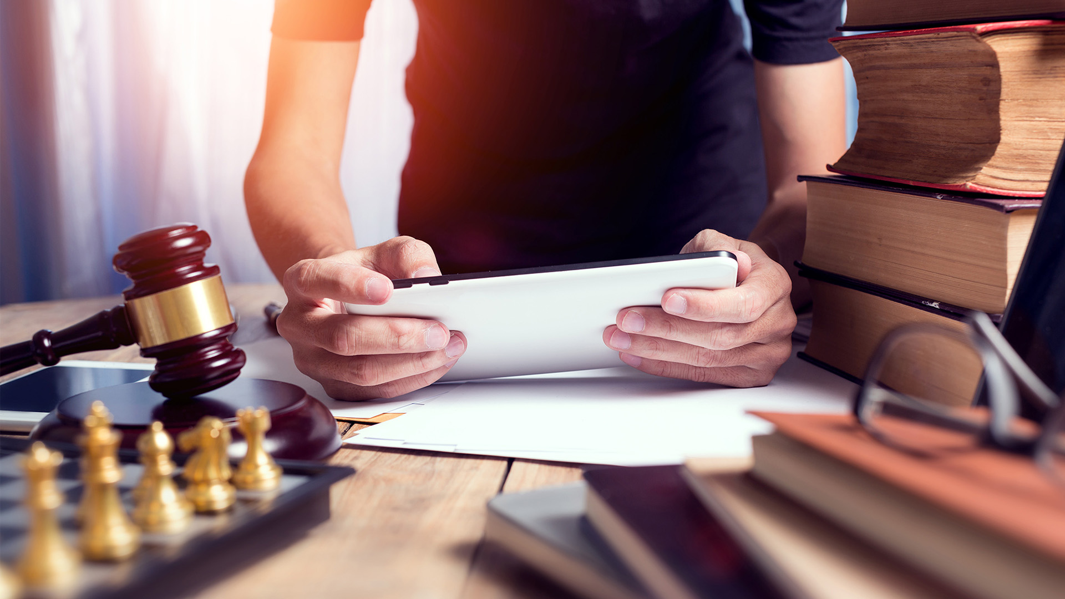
(1) How long is the white tablet seen at (546, 309) in actual size?
A: 23 centimeters
B: 14 centimeters
Solution: A
(2) Please estimate the real-world length of the white paper sheet seen at (609, 416), taking its longest visible dimension.
A: 29 centimeters
B: 10 centimeters
C: 6 centimeters
D: 18 centimeters
Solution: A
